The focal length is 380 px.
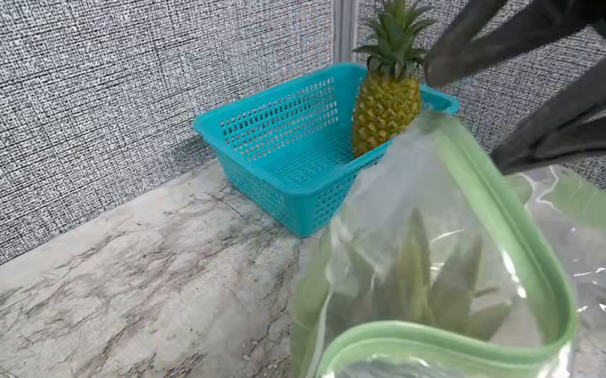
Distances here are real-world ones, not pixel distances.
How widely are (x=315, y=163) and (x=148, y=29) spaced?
0.32 meters

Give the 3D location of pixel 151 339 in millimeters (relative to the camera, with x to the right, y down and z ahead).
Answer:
(-165, 156, 395)

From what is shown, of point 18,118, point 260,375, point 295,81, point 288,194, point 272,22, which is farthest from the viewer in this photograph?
point 272,22

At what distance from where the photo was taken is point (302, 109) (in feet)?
2.34

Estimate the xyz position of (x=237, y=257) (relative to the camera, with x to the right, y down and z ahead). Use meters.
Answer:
(-0.086, 0.087, 0.493)

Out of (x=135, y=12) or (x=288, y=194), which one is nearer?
(x=288, y=194)

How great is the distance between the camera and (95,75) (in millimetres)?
577

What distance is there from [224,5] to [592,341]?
2.246 feet

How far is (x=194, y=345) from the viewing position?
39.0 centimetres

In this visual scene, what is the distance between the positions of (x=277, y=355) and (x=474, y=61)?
1.039 ft

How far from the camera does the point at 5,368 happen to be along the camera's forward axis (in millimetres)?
369

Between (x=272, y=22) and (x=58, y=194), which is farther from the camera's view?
(x=272, y=22)

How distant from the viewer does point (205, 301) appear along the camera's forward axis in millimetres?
436

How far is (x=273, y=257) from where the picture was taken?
0.49 meters

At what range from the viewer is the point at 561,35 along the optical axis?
170 millimetres

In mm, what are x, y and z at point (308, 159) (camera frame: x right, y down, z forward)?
(10, -43, 673)

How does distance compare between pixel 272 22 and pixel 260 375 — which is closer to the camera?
pixel 260 375

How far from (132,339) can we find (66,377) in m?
0.07

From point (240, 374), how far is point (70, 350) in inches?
7.43

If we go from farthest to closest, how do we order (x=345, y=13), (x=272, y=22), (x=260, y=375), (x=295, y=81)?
(x=345, y=13) → (x=272, y=22) → (x=295, y=81) → (x=260, y=375)

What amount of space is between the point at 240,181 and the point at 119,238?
0.18 metres

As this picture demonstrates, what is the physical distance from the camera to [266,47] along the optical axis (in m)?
0.77

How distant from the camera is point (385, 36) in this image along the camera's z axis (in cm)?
54.8
